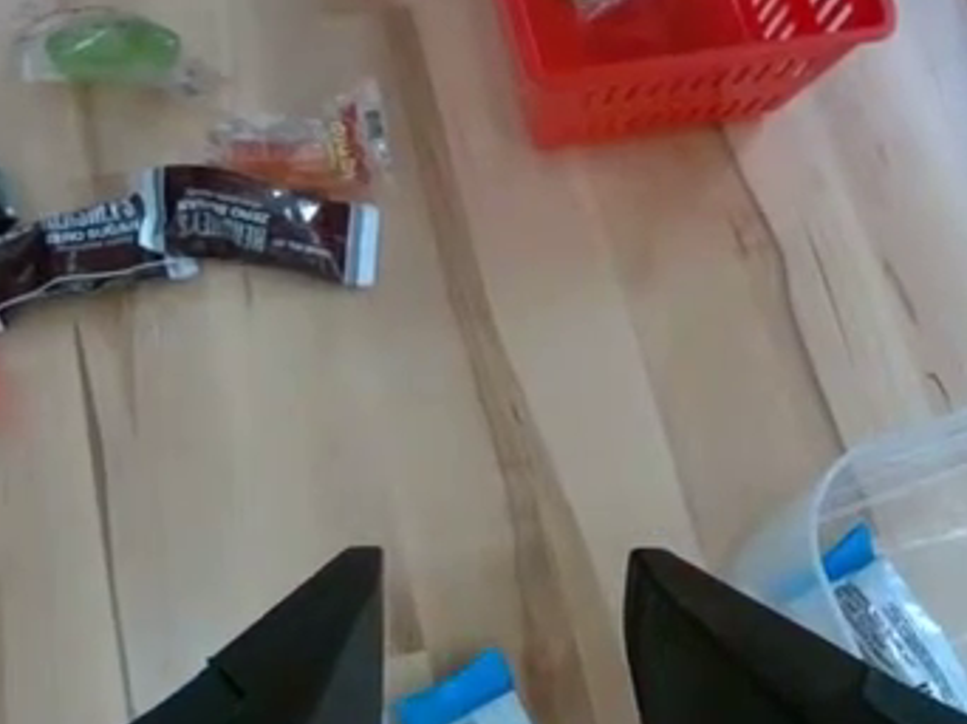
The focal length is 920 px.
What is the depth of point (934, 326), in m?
0.30
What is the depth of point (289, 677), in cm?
7.2
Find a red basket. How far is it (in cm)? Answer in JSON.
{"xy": [759, 9], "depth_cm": 31.6}
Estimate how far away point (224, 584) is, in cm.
27.0
